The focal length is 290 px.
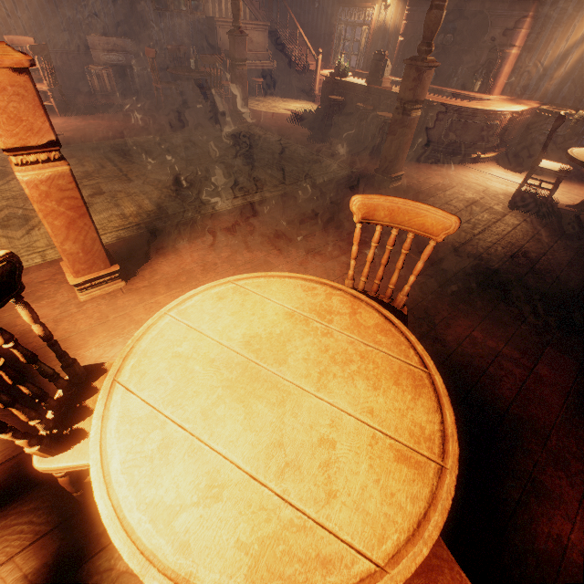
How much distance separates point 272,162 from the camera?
5188 millimetres

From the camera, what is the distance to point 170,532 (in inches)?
32.9

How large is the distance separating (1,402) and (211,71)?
8211 mm

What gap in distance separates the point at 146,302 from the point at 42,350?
77cm

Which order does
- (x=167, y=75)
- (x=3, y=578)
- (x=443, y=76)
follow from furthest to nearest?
(x=167, y=75), (x=443, y=76), (x=3, y=578)

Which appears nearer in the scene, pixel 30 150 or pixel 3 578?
pixel 3 578

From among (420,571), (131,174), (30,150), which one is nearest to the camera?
(420,571)

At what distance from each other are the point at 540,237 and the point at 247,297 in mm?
4423

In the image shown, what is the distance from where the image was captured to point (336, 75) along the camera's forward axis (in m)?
7.50

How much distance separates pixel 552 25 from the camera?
20.0 ft

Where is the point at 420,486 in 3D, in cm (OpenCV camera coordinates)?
(42, 64, 97)

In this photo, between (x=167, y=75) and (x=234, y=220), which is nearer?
(x=234, y=220)

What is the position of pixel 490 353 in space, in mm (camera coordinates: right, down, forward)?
(1651, 513, 2430)

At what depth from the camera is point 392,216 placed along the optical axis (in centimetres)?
171

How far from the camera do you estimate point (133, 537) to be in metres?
0.82

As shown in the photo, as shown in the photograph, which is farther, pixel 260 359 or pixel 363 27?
pixel 363 27

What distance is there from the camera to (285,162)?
5230 millimetres

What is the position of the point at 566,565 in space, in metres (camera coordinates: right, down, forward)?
(1.38, 1.37, 1.47)

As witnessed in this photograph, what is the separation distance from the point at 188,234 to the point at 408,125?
351cm

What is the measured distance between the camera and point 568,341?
102 inches

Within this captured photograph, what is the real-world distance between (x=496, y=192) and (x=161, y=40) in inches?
381

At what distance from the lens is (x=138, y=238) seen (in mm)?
3262

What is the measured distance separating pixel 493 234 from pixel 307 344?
3.82 meters
